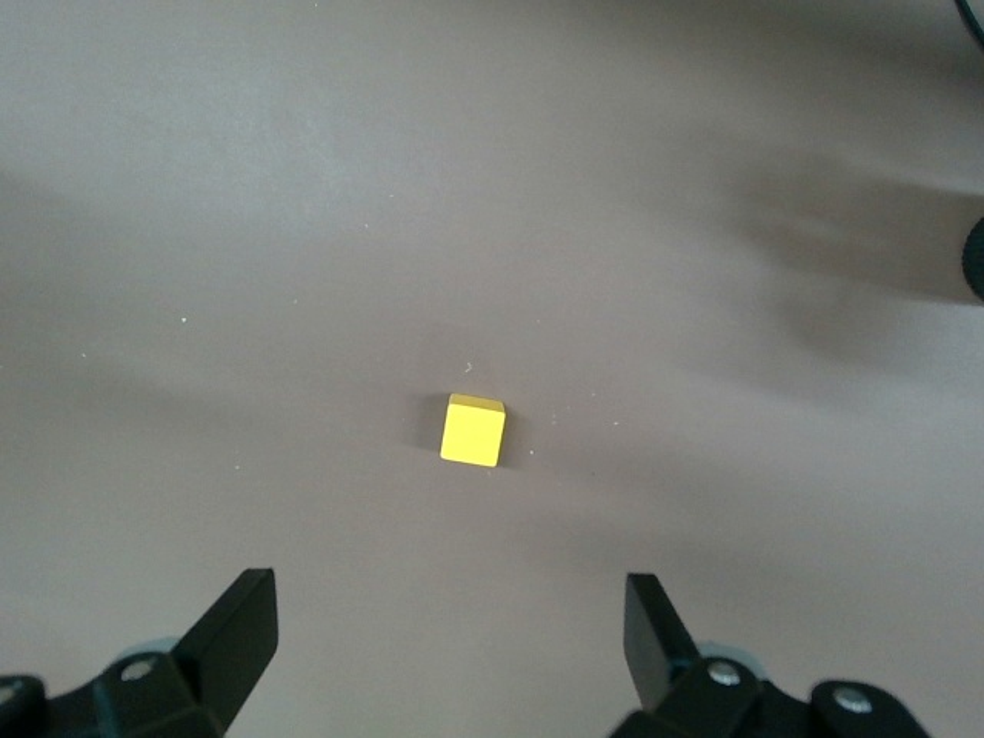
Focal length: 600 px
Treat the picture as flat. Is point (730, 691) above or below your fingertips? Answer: In the picture, point (730, 691) is below the fingertips.
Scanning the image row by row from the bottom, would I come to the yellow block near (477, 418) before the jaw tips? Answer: Nope.
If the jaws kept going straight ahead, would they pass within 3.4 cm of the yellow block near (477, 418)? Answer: Yep.
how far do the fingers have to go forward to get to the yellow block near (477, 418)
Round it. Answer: About 34 cm along the axis.
